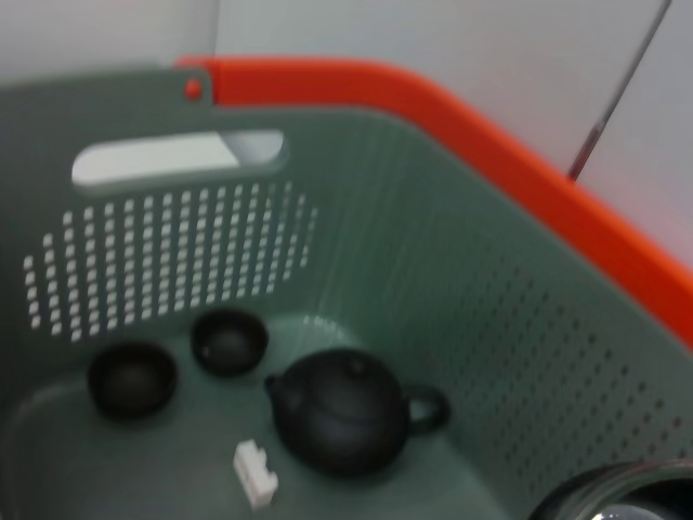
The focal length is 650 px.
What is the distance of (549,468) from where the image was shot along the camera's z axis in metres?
0.36

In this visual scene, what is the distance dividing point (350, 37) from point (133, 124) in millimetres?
242

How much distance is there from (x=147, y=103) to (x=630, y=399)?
0.27 m

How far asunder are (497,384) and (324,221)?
15.3cm

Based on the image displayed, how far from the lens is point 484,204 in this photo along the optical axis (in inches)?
14.33

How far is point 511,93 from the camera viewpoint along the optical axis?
1.315 feet

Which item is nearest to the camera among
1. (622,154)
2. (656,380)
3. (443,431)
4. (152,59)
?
(656,380)

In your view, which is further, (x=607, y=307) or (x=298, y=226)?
(x=298, y=226)

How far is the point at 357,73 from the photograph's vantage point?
382mm

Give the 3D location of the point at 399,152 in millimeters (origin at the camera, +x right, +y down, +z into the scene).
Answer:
(28, -69, 404)

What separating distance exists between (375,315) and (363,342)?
0.03m

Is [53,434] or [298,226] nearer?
[53,434]

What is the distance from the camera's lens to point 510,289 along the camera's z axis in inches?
14.17

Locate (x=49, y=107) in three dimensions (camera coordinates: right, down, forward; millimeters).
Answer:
(-136, -70, 297)

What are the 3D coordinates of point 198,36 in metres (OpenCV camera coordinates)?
(-0.153, -0.226, 0.657)

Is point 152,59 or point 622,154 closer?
point 622,154

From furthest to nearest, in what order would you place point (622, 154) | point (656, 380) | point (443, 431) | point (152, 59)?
point (152, 59) → point (443, 431) → point (622, 154) → point (656, 380)

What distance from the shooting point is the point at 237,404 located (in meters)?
0.41

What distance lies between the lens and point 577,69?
0.36 meters

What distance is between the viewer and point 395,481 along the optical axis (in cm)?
39.8

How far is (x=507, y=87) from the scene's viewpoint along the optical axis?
403mm

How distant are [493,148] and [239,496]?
0.24m

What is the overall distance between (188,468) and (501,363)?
187mm
